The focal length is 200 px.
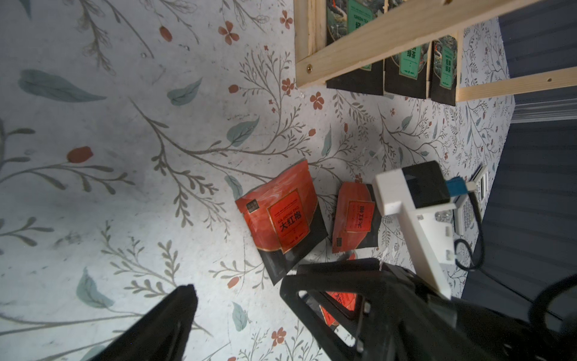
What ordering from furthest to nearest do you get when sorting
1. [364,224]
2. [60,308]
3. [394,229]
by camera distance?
1. [394,229]
2. [364,224]
3. [60,308]

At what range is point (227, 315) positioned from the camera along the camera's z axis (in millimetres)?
174

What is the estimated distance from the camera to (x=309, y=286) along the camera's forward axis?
0.155 metres

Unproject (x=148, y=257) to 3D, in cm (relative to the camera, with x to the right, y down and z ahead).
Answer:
(-9.5, 4.9, 13.8)

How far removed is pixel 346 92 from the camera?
0.723ft

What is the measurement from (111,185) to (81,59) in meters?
0.066

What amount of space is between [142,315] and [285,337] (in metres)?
0.141

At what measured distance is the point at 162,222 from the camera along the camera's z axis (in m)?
0.140

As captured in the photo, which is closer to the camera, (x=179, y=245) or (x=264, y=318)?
(x=179, y=245)

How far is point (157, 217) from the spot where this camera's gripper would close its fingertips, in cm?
10.2

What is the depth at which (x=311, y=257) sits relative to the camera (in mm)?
222

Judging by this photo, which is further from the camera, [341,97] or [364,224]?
[364,224]

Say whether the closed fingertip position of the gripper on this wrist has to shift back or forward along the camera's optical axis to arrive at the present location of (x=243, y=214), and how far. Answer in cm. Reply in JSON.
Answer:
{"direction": "forward", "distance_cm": 7.6}

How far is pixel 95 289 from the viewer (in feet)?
0.408

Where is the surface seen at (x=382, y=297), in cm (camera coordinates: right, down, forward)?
(6.2, 7.2, 13.2)

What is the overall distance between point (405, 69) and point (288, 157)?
16.6 cm

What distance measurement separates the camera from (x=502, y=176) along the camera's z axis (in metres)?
0.607

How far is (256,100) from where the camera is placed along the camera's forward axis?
16.6 cm

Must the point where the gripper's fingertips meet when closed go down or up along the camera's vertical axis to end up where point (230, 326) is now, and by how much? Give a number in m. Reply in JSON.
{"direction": "down", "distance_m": 0.069}

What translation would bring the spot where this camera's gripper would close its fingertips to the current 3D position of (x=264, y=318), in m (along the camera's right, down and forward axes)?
(-0.024, 0.075, 0.101)

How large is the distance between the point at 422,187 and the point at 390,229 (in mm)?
171

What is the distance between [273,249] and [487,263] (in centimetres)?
70.8

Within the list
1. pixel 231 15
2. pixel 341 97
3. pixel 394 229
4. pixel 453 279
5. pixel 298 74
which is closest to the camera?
pixel 231 15

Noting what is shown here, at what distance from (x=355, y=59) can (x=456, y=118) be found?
38.0 centimetres

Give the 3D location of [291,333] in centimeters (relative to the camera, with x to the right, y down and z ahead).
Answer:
(0.3, 15.5, 21.8)

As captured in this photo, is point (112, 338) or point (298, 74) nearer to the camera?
point (112, 338)

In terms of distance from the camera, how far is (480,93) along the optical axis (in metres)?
0.299
